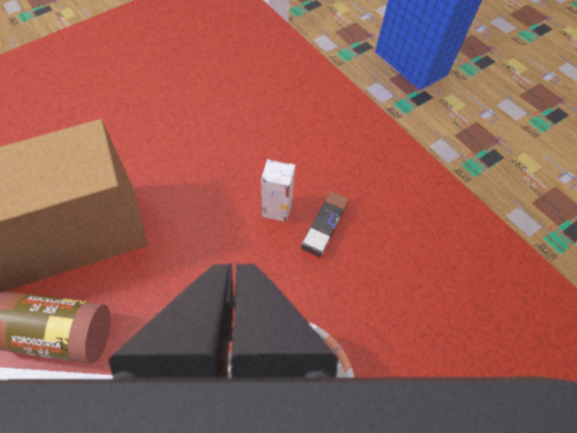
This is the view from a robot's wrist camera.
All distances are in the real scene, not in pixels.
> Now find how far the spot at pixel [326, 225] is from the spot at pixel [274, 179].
roughly 81mm
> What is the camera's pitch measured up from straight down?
roughly 29°
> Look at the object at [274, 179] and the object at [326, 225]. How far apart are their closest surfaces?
roughly 26mm
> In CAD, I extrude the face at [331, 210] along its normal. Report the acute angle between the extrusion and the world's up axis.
roughly 0°
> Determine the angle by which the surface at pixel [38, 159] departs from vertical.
roughly 90°
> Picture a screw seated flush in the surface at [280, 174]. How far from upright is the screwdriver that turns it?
roughly 0°
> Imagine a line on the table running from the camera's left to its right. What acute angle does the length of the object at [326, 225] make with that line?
roughly 64°
